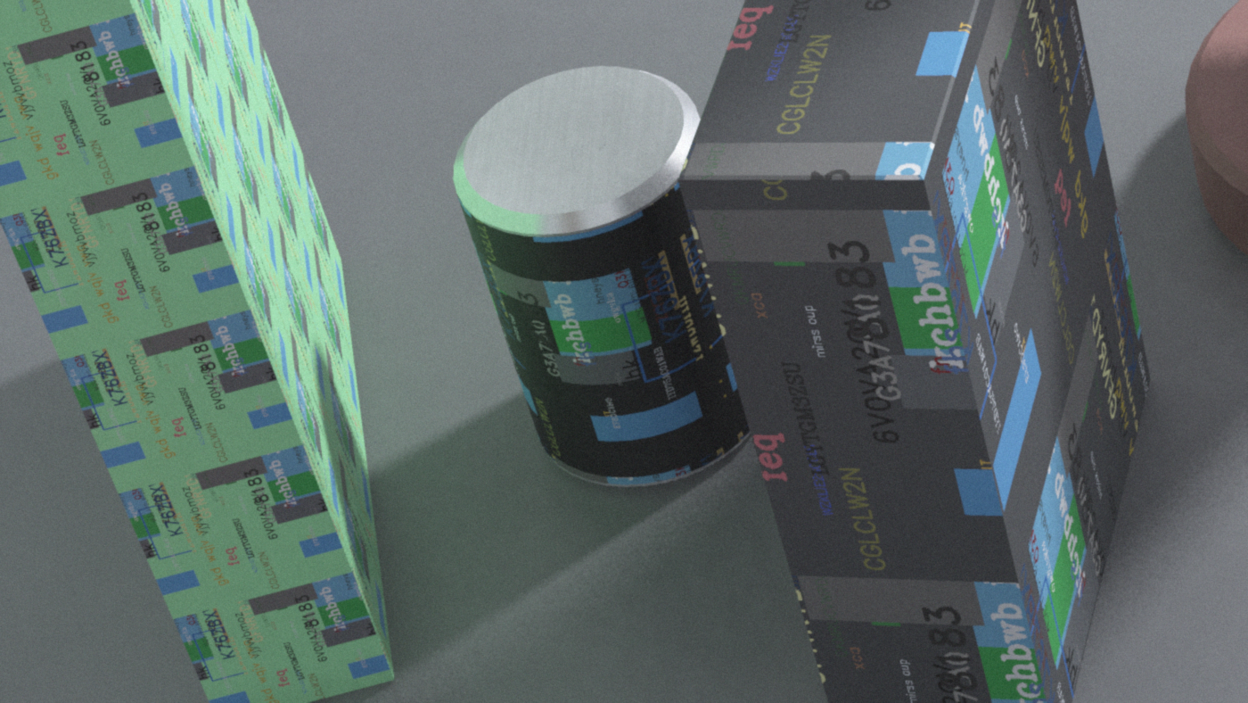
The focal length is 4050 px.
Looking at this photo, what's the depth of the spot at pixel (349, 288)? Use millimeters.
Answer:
1325 mm.
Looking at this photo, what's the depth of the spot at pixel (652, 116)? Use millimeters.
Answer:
1175 mm.
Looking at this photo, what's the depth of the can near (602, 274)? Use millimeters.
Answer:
1162 mm.
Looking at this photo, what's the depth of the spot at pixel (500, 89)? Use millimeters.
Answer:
1386 mm.
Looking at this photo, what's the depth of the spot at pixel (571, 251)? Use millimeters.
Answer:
1156 mm.
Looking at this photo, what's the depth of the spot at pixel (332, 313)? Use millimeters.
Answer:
1272 mm.
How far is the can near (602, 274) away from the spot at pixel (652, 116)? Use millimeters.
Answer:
50 mm.
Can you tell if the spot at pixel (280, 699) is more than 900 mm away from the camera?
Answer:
Yep.
